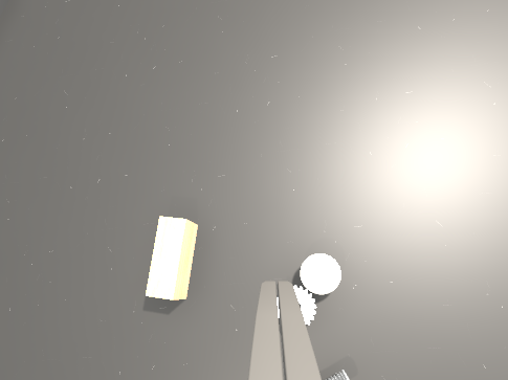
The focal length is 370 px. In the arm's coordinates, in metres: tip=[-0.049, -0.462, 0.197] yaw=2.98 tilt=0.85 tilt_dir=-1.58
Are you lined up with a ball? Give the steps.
Ball: pixel (321, 273)
Where the gripper would land if lowered straight down: (300, 286)
Offset right in the image ~ 0.021 m
Offset up in the image ~ 0.013 m
Image right, in the arm's axes = (cos(yaw), sin(yaw)) = (cos(2.98), sin(2.98)) = (-0.987, 0.161)
Image up, in the arm's axes = (-sin(yaw), cos(yaw)) = (-0.161, -0.987)
Move = offset right * image right + offset up * image up = 0.021 * (-0.987, 0.161) + 0.013 * (-0.161, -0.987) = (-0.023, -0.009) m
New position = tip + move = (-0.049, -0.462) + (-0.023, -0.009) = (-0.072, -0.471) m
Length of the move = sqrt((-0.023)**2 + (-0.009)**2) = 0.025 m
Lined up (within 0.02 m)? 0.025 >= 0.02, so no
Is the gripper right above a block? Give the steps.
Block: pixel (172, 259)
Where the gripper would land if lowered straight down: (300, 286)
Offset right in the image ~ -0.137 m
Offset up in the image ~ 0.028 m
Image right, in the arm's axes = (cos(yaw), sin(yaw)) = (cos(2.98), sin(2.98)) = (-0.987, 0.161)
Image up, in the arm's axes = (-sin(yaw), cos(yaw)) = (-0.161, -0.987)
Move = offset right * image right + offset up * image up = -0.137 * (-0.987, 0.161) + 0.028 * (-0.161, -0.987) = (0.131, -0.050) m
New position = tip + move = (-0.049, -0.462) + (0.131, -0.050) = (0.082, -0.512) m
Length of the move = sqrt(0.131**2 + (-0.050)**2) = 0.140 m
Lined up (within 0.02 m)? 0.140 >= 0.02, so no
